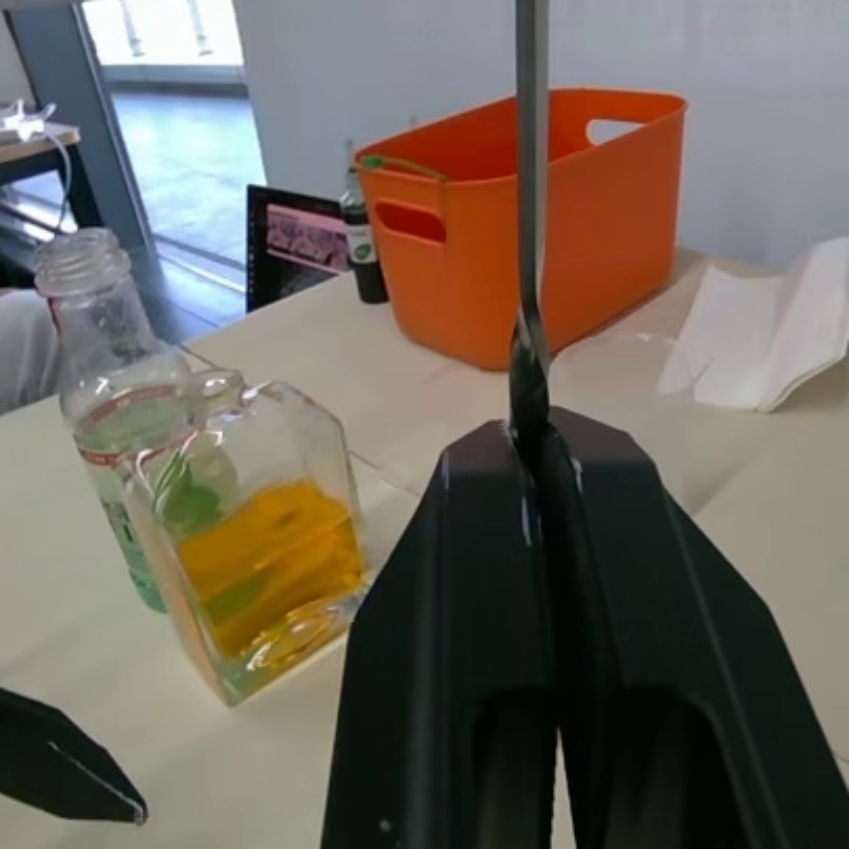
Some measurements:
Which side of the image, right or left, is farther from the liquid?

right

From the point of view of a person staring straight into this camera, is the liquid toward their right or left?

right

